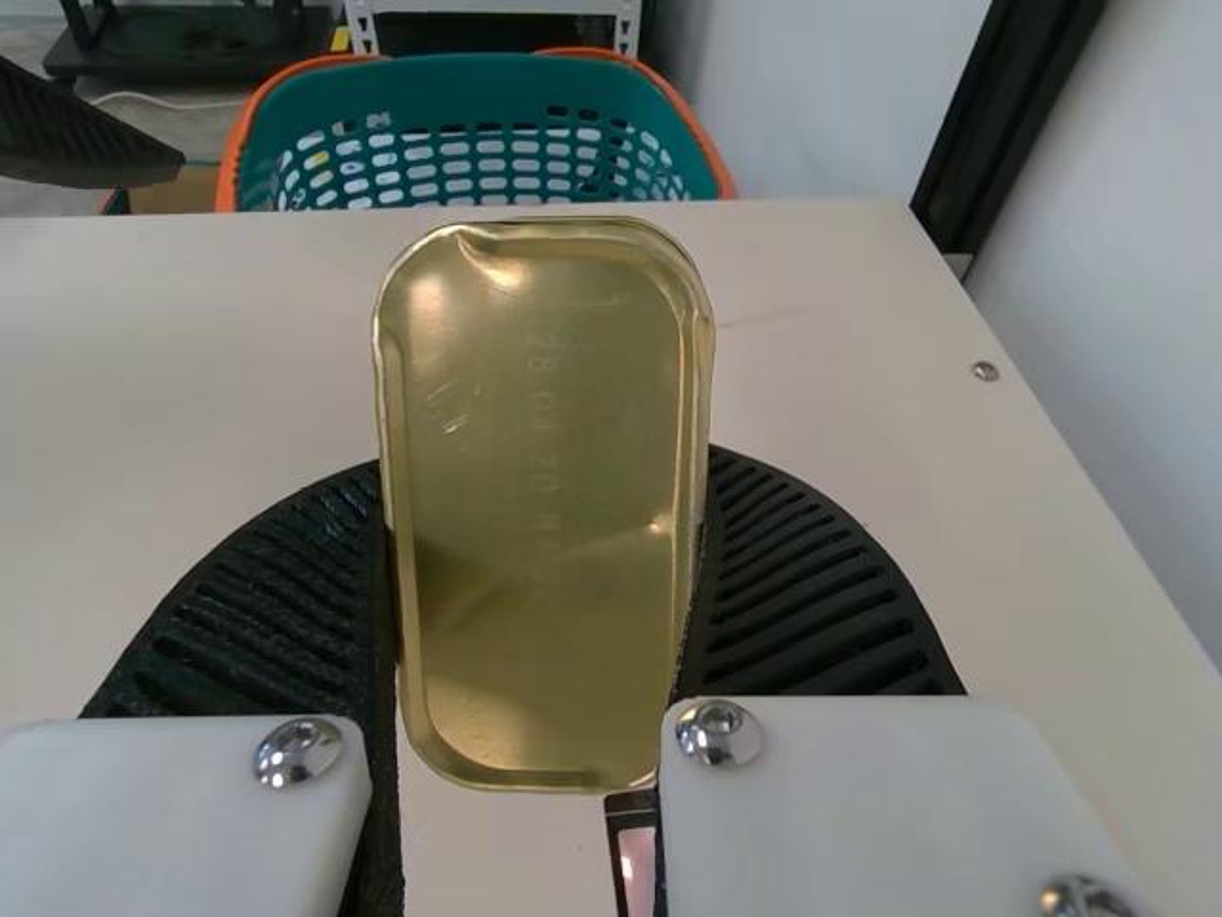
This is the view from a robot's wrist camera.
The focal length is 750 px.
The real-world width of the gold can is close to 4.3 centimeters.
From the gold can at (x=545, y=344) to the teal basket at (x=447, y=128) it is 64.1 centimeters.
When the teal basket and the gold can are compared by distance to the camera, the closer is the gold can.
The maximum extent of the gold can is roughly 8.2 centimeters.
